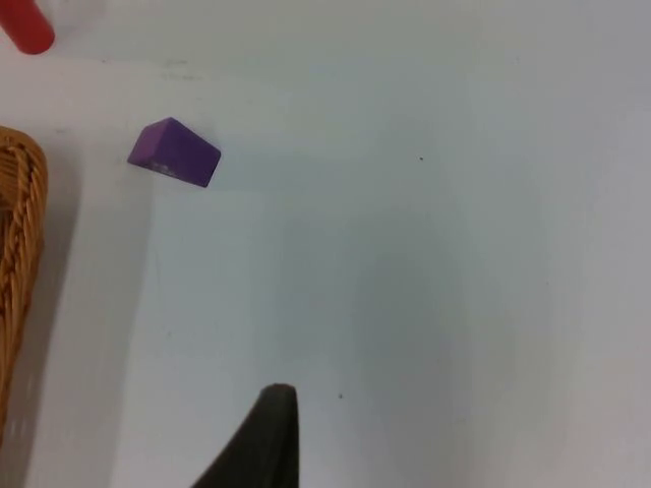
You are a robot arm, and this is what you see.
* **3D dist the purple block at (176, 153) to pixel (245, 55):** 10 centimetres
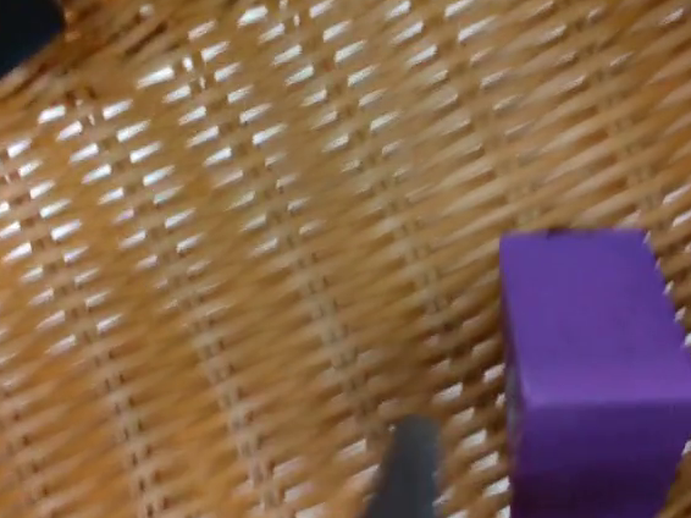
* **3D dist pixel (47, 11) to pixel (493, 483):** 13 centimetres
